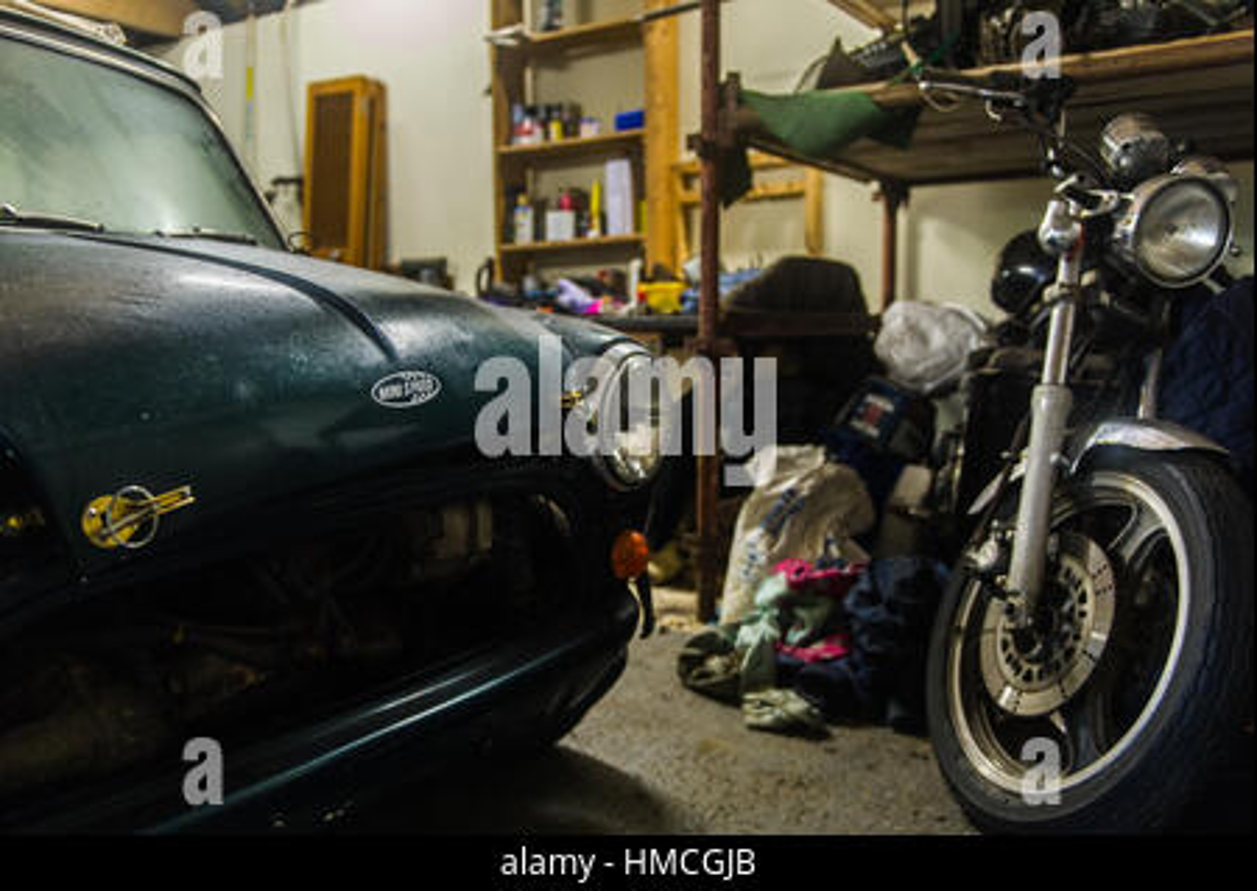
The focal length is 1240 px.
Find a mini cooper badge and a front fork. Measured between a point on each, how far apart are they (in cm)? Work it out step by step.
Mini cooper badge: pixel (132, 518), depth ≈ 139.0 cm
Front fork: pixel (1048, 414), depth ≈ 203.0 cm
Gap across the image ≈ 125.3 cm
Depth gap = 203.0 − 139.0 = 64.0 cm
Straight-line distance = √(gap across the image² + depth gap²) = √(125.3² + 64.0²) = 140.7 cm
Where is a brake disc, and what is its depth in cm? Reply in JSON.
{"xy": [1054, 638], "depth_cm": 202.6}
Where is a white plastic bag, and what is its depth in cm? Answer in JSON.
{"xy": [794, 520], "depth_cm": 296.9}
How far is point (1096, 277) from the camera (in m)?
2.08
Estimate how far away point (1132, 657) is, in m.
2.03
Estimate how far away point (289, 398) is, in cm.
150.9
